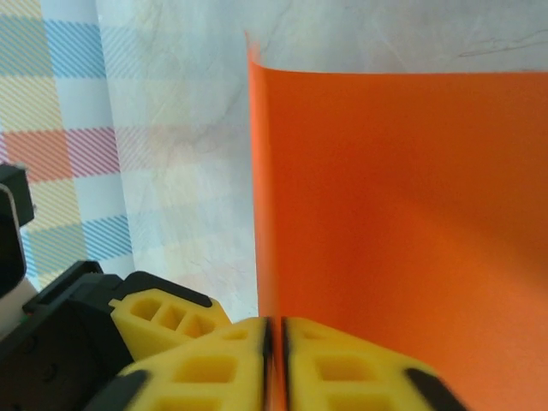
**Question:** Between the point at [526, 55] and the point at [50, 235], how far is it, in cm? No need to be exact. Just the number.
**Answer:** 72

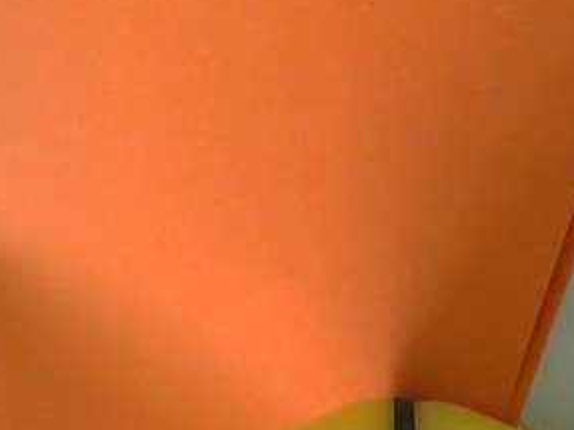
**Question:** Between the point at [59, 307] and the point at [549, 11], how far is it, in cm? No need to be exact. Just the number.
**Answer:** 9

